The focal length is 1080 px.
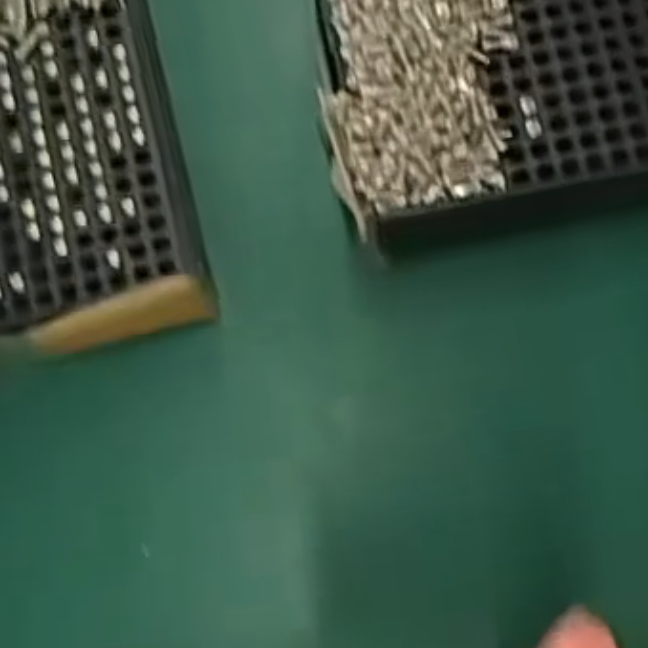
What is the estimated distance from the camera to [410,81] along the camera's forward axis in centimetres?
26.2

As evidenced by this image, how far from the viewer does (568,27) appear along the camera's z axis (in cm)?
27.8

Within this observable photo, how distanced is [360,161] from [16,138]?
0.290 feet

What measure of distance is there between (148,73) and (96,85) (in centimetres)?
1.3

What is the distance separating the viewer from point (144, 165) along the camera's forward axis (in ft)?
0.901

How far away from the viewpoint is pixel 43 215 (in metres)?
0.271

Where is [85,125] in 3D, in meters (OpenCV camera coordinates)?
(-0.060, -0.050, 0.277)

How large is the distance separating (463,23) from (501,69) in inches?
0.59

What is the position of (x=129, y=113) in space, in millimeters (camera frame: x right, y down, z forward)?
(-49, -53, 278)

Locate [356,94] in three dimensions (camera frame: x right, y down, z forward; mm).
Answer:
(8, -55, 264)

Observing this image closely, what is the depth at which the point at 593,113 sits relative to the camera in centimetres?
27.0

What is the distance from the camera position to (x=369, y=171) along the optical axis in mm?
260

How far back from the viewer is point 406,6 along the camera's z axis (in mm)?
266

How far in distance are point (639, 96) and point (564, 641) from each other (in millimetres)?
153

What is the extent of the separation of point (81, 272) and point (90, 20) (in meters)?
0.069

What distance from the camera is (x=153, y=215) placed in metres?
0.270

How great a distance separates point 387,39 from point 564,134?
4.9 centimetres

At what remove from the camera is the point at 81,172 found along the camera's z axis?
27.5 cm
